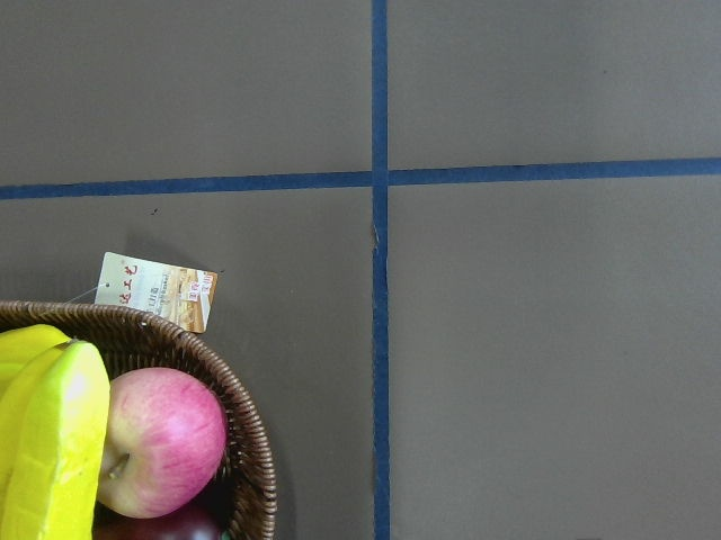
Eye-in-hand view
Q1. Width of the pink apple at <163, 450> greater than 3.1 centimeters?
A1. yes

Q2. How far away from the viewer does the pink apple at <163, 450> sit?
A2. about 27.5 centimeters

